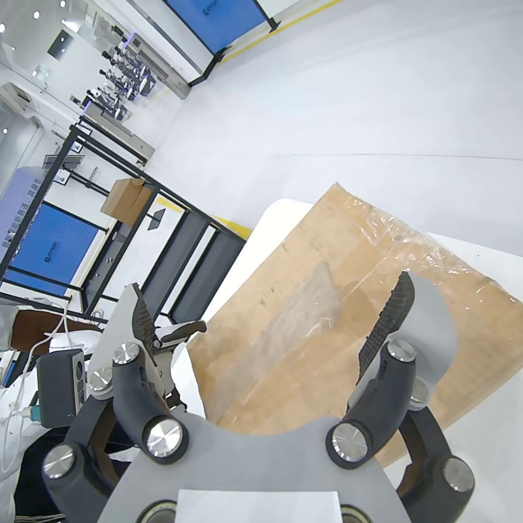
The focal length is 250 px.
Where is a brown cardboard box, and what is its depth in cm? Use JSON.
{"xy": [128, 196], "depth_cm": 116.2}
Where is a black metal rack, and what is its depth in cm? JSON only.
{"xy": [204, 279], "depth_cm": 164.2}
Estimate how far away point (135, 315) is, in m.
0.100
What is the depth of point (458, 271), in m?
0.177
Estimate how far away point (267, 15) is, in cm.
268.4
